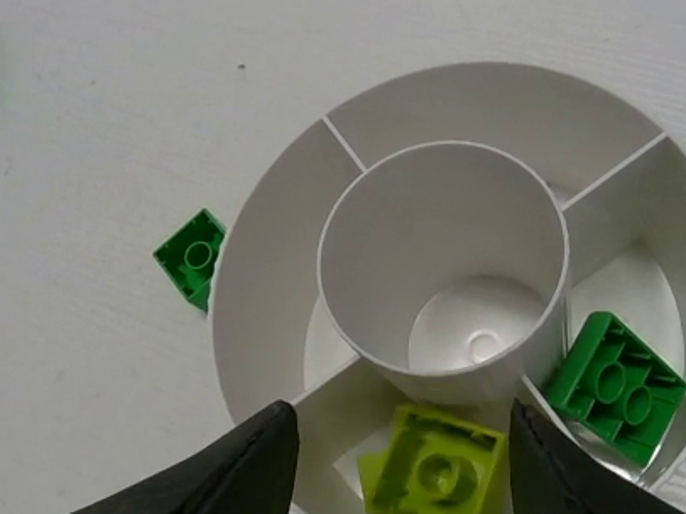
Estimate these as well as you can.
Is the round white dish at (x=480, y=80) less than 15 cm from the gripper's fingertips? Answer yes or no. Yes.
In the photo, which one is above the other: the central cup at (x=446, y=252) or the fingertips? The central cup at (x=446, y=252).
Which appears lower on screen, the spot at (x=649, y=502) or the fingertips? The spot at (x=649, y=502).
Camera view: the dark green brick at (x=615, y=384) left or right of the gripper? Right.
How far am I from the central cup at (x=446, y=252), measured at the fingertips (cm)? 8.8 cm.
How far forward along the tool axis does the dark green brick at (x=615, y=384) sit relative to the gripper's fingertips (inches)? 1.4 in.
